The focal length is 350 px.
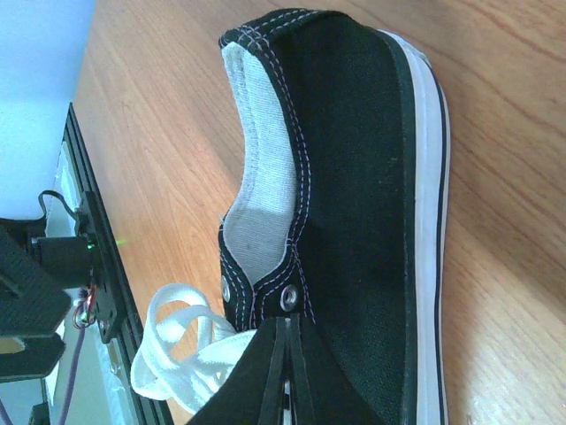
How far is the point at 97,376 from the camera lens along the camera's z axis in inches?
16.89

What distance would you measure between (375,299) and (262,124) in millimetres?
72

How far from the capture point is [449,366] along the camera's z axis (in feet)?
0.409

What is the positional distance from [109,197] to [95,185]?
0.237ft

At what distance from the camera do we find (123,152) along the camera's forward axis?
1.223ft

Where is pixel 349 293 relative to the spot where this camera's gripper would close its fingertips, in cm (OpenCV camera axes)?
(2.2, -0.5, 2.6)

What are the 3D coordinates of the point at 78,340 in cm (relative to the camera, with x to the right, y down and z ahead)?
(-29.4, 18.4, 49.1)

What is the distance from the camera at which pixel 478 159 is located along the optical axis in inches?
4.66

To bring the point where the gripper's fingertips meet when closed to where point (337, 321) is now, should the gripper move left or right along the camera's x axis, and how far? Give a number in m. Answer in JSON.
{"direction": "right", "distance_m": 0.018}

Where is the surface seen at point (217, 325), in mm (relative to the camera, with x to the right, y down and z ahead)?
(-23, 40, 121)

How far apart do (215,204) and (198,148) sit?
0.158ft

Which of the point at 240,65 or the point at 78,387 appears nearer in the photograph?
the point at 240,65

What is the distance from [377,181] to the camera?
0.112 metres

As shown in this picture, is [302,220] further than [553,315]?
Yes

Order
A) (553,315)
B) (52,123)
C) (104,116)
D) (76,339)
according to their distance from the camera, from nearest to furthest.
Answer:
1. (553,315)
2. (104,116)
3. (76,339)
4. (52,123)

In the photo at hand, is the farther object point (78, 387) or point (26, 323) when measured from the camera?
point (78, 387)

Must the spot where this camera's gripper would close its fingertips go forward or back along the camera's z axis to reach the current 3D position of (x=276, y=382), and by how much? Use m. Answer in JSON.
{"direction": "back", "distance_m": 0.030}

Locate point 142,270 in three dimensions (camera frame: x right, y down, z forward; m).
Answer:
(-0.134, 0.056, 0.329)

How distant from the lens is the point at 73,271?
39.3 centimetres

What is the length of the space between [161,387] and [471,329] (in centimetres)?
10.9

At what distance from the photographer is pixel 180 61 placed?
0.280 meters

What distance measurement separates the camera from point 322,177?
0.124 meters

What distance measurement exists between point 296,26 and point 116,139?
13.61 inches

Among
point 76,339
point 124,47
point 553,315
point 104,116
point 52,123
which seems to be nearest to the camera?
point 553,315

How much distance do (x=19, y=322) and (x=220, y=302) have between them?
0.409ft

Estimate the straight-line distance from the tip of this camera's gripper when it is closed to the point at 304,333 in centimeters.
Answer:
1.7

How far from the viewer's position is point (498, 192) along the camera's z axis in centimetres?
11.4
